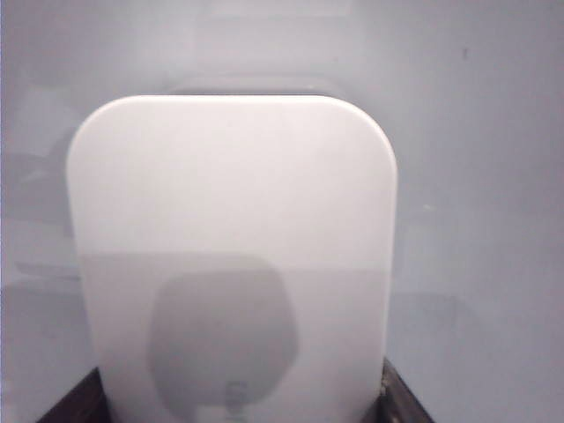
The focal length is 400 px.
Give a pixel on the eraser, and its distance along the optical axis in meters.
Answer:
(233, 229), 0.076 meters

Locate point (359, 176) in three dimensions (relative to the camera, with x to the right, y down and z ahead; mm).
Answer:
(13, -6, 74)

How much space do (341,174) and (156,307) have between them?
0.147 feet

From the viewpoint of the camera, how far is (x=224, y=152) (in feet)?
0.238

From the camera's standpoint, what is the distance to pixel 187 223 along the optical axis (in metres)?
0.075

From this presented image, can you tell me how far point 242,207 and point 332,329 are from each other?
0.031m

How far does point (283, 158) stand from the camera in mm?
73

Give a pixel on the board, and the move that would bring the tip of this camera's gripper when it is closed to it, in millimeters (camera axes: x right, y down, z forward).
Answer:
(233, 203), offset (-1, -38, -21)

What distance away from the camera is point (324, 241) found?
3.03 inches

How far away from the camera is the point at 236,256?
77 mm

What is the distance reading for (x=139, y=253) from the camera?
0.077 metres

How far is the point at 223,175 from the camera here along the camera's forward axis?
0.074m

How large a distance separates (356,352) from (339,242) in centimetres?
2.4

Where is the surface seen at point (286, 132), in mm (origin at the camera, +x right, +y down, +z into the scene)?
(0, -14, 72)

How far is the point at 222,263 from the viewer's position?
0.077m

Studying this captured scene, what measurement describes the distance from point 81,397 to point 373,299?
0.200 ft
